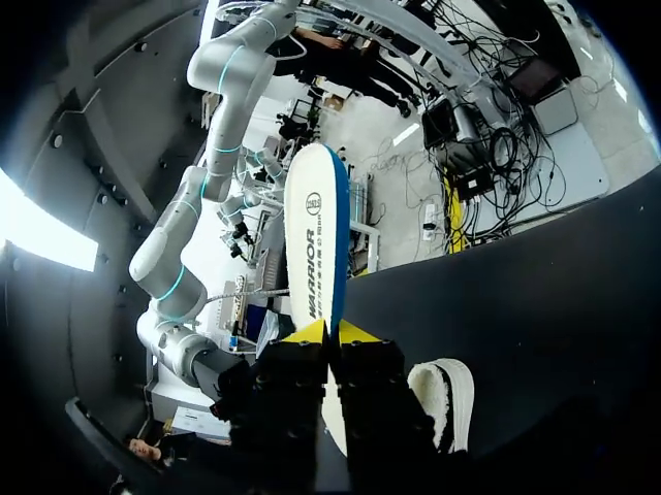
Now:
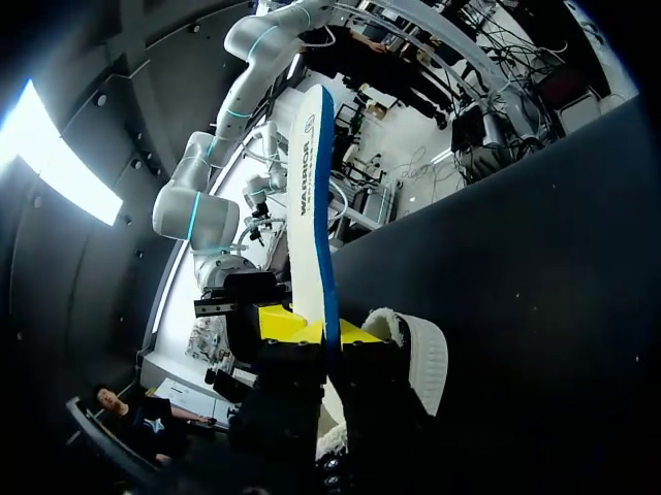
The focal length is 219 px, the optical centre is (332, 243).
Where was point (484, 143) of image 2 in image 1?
[458, 139]
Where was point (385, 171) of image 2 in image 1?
[353, 165]
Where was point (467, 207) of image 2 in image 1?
[479, 270]
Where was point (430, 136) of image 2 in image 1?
[393, 125]
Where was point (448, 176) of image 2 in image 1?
[419, 166]
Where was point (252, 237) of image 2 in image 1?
[233, 254]
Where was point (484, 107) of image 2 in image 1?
[454, 100]
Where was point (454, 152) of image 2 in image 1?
[428, 148]
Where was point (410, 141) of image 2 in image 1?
[374, 132]
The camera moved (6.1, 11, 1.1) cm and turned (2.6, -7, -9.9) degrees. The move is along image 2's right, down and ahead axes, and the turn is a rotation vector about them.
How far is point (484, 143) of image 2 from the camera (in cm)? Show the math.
In image 1: (458, 139)
Lens distortion: too large to triangulate
Estimated depth ~ 68.2 cm
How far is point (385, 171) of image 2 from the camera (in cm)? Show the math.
In image 1: (353, 165)
Lens distortion: small
Corrected for the turn = (353, 165) rotated by (-2.6, 7, 9.9) degrees = (392, 181)
Disparity in y = 181 - 171 = 10 px
Pixels from centre = 181 - 243 = -62 px
Depth = (focal length * move down - pixels from centre * move ahead) / disparity = (219 * 11 - (-62) * 1.1) / 10 = (2409 - (-68.2)) / 10 = 2477.2 / 10 = 247.7 cm
